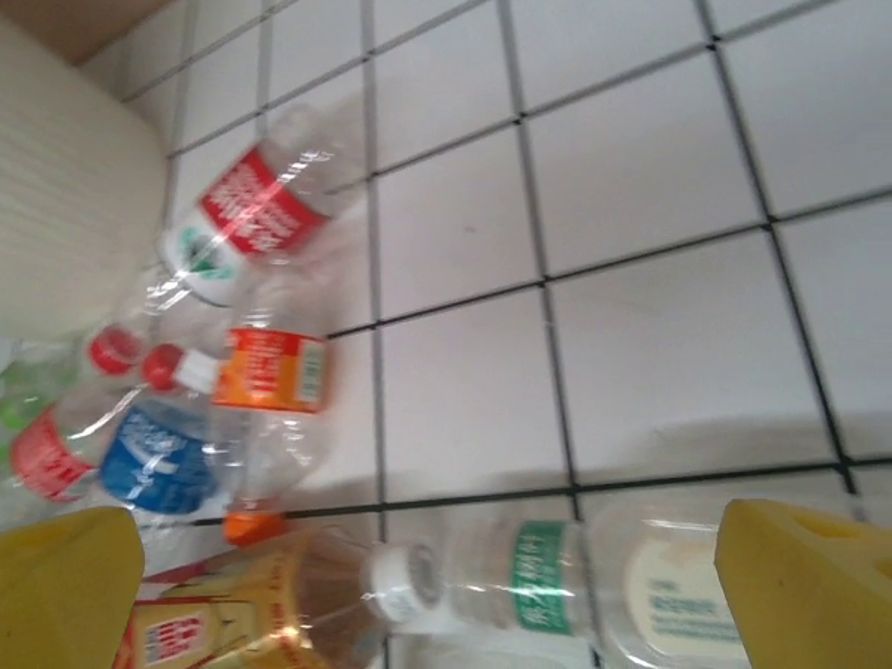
the blue-label bottle near (160, 460) L-R distance from jaws - Left by 5 in
the blue-label bottle near (160, 460) depth (from camera) - 12 in
the orange-label bottle near (272, 372) lateral offset from jaws - Left by 3 in
Euclidean distance to the red-label bottle near (257, 206) from fingertips - 11 in
